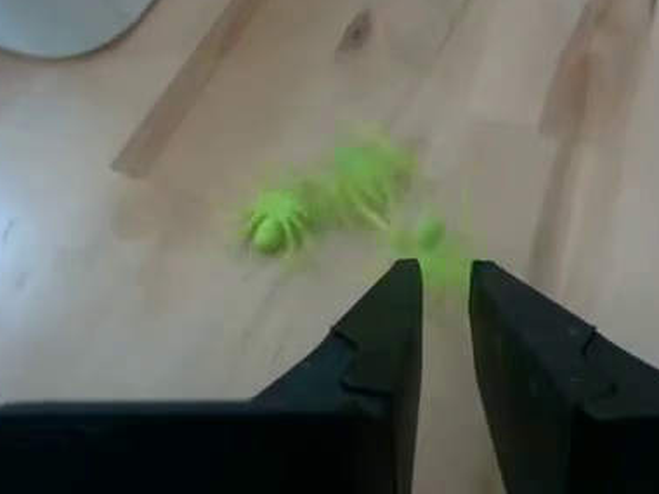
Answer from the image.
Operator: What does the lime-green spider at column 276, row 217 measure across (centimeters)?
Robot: The width across the lime-green spider at column 276, row 217 works out to 1.6 centimeters.
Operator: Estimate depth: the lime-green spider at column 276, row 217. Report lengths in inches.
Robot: The camera is separated from the lime-green spider at column 276, row 217 by 5.1 inches.
